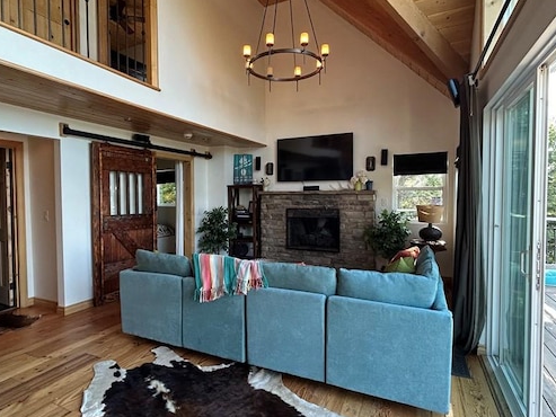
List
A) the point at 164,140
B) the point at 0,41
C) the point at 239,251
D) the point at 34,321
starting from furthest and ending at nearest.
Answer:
the point at 239,251
the point at 164,140
the point at 34,321
the point at 0,41

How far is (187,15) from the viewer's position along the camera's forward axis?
435 cm

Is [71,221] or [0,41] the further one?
[71,221]

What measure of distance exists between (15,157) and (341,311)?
14.3 feet

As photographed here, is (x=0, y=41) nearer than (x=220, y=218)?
Yes

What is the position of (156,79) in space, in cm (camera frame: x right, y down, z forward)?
(-139, -147, 374)

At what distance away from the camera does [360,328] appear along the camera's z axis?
223 centimetres

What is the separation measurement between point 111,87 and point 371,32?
3.78 meters

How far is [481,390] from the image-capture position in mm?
2434

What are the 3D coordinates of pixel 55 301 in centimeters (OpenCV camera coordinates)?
(-278, 116, 408)

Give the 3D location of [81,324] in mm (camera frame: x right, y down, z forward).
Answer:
(-2160, 1270, 3597)

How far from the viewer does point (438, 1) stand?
3.20 meters

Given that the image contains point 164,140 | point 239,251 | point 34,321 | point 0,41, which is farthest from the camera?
point 239,251

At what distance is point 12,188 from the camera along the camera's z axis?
4077 millimetres

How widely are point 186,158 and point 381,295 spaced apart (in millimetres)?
4638

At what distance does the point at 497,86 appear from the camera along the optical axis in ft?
7.94

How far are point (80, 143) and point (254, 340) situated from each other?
3.31m

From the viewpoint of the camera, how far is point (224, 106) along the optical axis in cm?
514

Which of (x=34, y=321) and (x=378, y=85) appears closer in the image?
(x=34, y=321)

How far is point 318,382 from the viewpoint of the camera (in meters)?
2.50

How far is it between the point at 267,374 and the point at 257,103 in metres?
4.94

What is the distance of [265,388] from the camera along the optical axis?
239 centimetres

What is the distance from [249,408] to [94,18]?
4.87 meters
